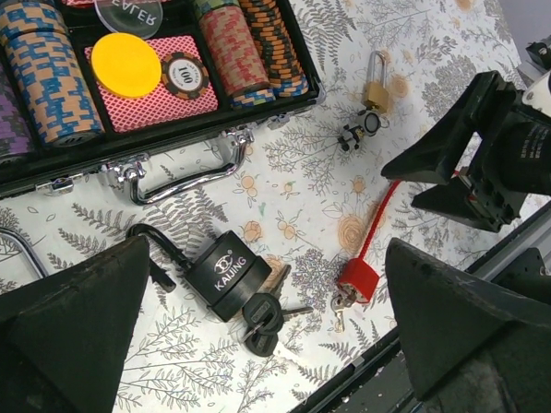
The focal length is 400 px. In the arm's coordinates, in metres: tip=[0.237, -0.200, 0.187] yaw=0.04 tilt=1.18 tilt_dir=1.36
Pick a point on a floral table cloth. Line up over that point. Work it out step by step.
Floral table cloth: at (297, 201)
Spot straight below the gripper: (145, 268)
Offset right in the picture ~ 0.139 m
Offset up in the picture ~ 0.068 m
Picture right, in the arm's axes = (cos(yaw), sin(yaw)) = (cos(0.04), sin(0.04)) = (0.999, 0.040)
Picture up, in the arm's axes = (-sin(yaw), cos(yaw)) = (-0.040, 0.999)
Move = offset right * picture right + offset up * picture up = 0.139 * (0.999, 0.040) + 0.068 * (-0.040, 0.999) = (0.136, 0.073) m
Target = tip + move = (0.237, -0.200) + (0.136, 0.073) = (0.373, -0.127) m
Distance to move = sqrt(0.136**2 + 0.073**2) = 0.154 m
Lined up already (within 0.02 m)? 0.154 >= 0.02, so no
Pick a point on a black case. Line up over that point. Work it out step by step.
Black case: at (113, 154)
Spot straight below the gripper: (145, 268)
Offset right in the picture ~ -0.036 m
Offset up in the picture ~ 0.074 m
Picture right, in the arm's axes = (cos(yaw), sin(yaw)) = (cos(0.04), sin(0.04)) = (0.999, 0.040)
Picture up, in the arm's axes = (-sin(yaw), cos(yaw)) = (-0.040, 0.999)
Move = offset right * picture right + offset up * picture up = -0.036 * (0.999, 0.040) + 0.074 * (-0.040, 0.999) = (-0.039, 0.072) m
Target = tip + move = (0.237, -0.200) + (-0.039, 0.072) = (0.198, -0.128) m
Distance to move = sqrt((-0.039)**2 + 0.072**2) = 0.082 m
Lined up already (within 0.02 m)? 0.082 >= 0.02, so no
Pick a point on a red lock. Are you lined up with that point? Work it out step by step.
Red lock: at (357, 281)
Spot straight below the gripper: (145, 268)
Offset right in the picture ~ 0.193 m
Offset up in the picture ~ -0.007 m
Picture right, in the arm's axes = (cos(yaw), sin(yaw)) = (cos(0.04), sin(0.04)) = (0.999, 0.040)
Picture up, in the arm's axes = (-sin(yaw), cos(yaw)) = (-0.040, 0.999)
Move = offset right * picture right + offset up * picture up = 0.193 * (0.999, 0.040) + (-0.007) * (-0.040, 0.999) = (0.193, 0.001) m
Target = tip + move = (0.237, -0.200) + (0.193, 0.001) = (0.430, -0.199) m
Distance to move = sqrt(0.193**2 + 0.001**2) = 0.193 m
Lined up (within 0.02 m)? 0.193 >= 0.02, so no
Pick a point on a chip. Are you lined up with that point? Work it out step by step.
Chip: at (184, 71)
Spot straight below the gripper: (145, 268)
Offset right in the picture ~ 0.012 m
Offset up in the picture ~ 0.154 m
Picture right, in the arm's axes = (cos(yaw), sin(yaw)) = (cos(0.04), sin(0.04)) = (0.999, 0.040)
Picture up, in the arm's axes = (-sin(yaw), cos(yaw)) = (-0.040, 0.999)
Move = offset right * picture right + offset up * picture up = 0.012 * (0.999, 0.040) + 0.154 * (-0.040, 0.999) = (0.006, 0.154) m
Target = tip + move = (0.237, -0.200) + (0.006, 0.154) = (0.243, -0.046) m
Distance to move = sqrt(0.006**2 + 0.154**2) = 0.154 m
Lined up (within 0.02 m)? 0.154 >= 0.02, so no
